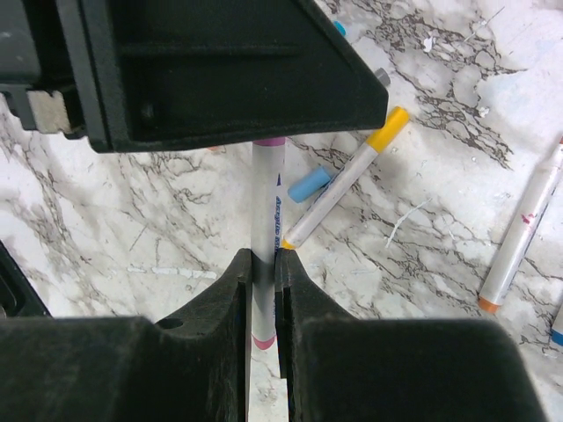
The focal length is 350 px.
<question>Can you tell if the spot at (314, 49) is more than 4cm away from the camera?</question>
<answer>yes</answer>
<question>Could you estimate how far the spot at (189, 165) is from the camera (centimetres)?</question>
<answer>around 28.2cm</answer>
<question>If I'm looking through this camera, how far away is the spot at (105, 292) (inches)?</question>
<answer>around 12.5in</answer>
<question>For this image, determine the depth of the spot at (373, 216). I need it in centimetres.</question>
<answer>around 23.6cm</answer>
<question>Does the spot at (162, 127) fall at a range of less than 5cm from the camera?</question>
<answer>no</answer>
